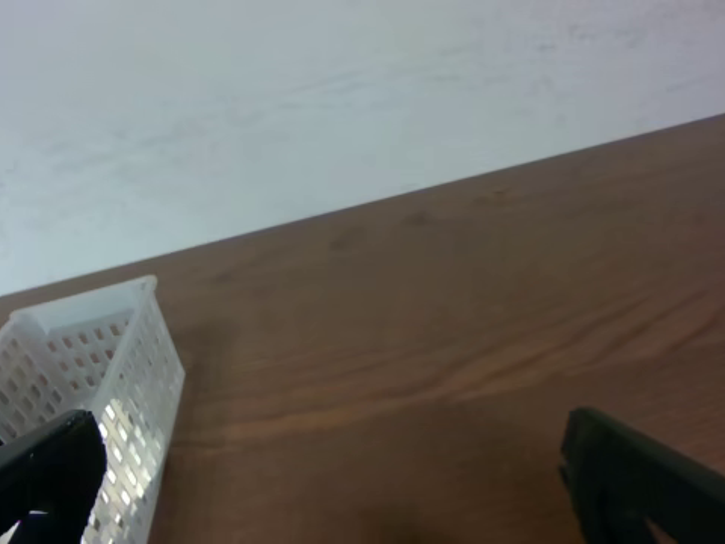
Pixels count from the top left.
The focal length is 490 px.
farthest of the white wall at pixel column 296, row 91 and point column 390, row 478	the white wall at pixel column 296, row 91
point column 333, row 278 depth estimate	484 mm
point column 387, row 482–the white wall at pixel column 296, row 91 distance	427 mm
camera-to-point column 373, row 354 distance	378 mm
point column 390, row 478 distance from point column 333, row 278	234 mm
